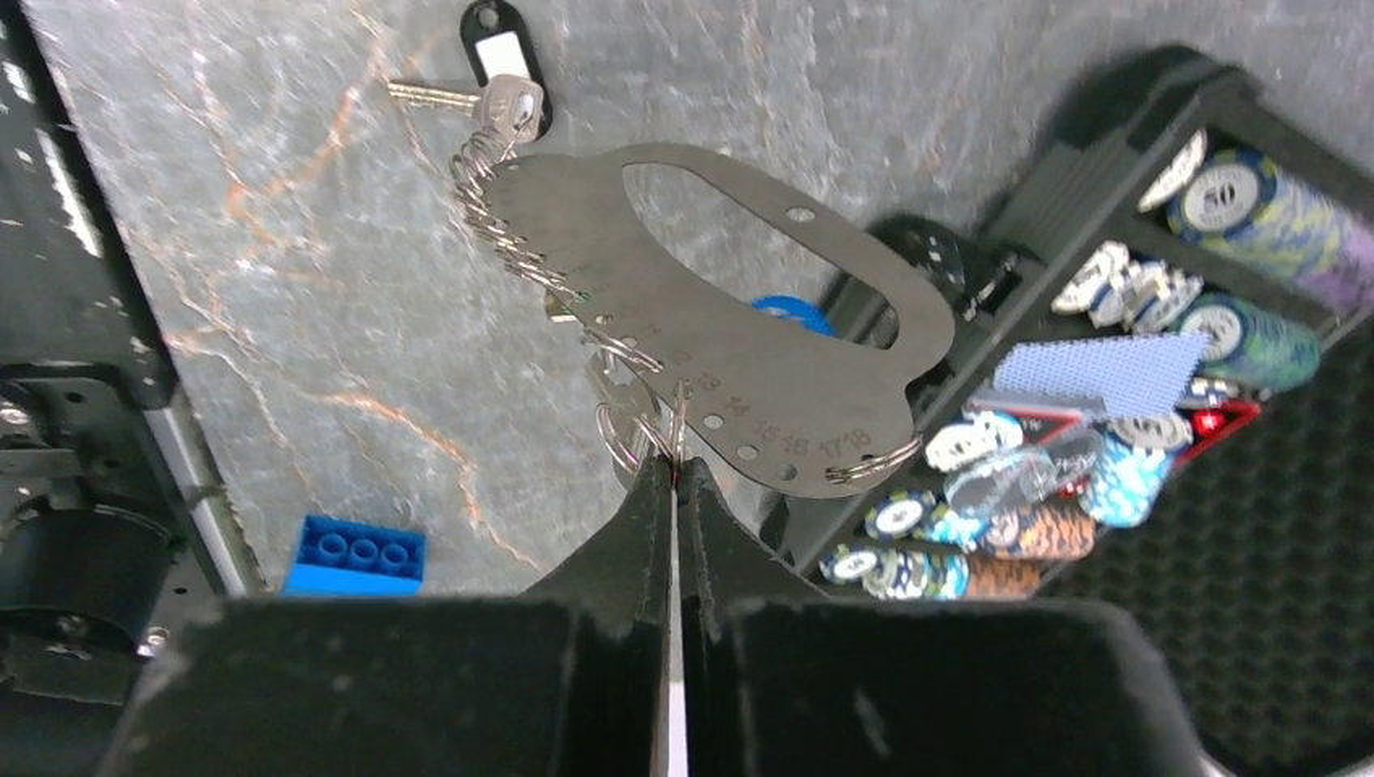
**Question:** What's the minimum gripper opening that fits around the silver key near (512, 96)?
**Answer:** about 2.1 centimeters

